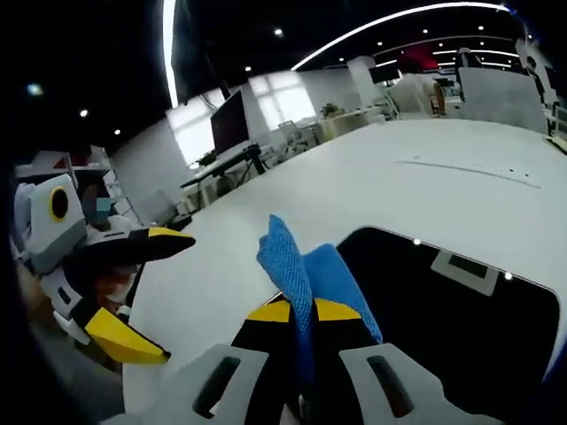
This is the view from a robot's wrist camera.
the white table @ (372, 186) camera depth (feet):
0.9
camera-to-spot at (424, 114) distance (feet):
3.9
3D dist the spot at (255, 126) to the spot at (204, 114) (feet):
4.2
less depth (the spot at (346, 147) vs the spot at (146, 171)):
spot at (346, 147)
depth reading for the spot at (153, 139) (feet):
10.0
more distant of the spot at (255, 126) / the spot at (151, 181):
spot at (255, 126)
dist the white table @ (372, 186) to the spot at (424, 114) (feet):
5.5
